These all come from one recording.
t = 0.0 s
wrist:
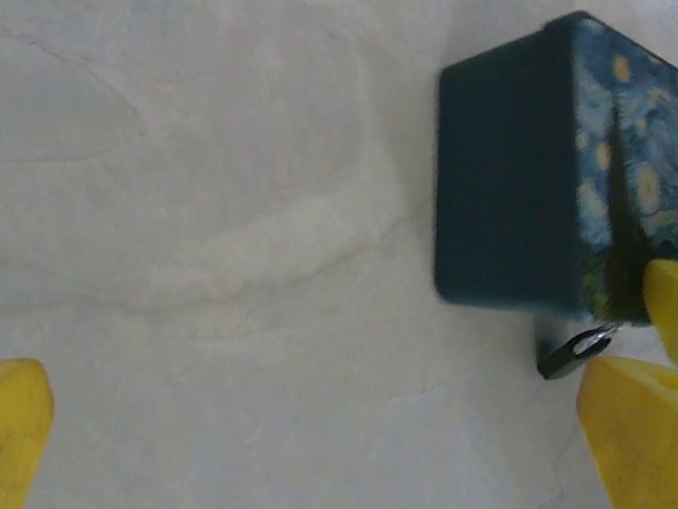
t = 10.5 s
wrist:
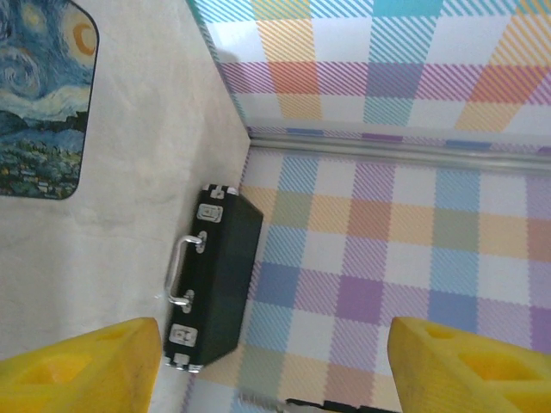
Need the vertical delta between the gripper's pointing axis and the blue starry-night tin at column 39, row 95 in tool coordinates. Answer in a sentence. The TCP, moving up or down in the tool frame to center on the blue starry-night tin at column 39, row 95, needs to go 45 millimetres up.
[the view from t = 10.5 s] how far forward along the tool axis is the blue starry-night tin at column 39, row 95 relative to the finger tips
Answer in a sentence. The approach-axis offset between the TCP and the blue starry-night tin at column 39, row 95 is 141 millimetres.
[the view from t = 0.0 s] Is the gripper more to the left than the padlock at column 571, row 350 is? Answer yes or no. Yes
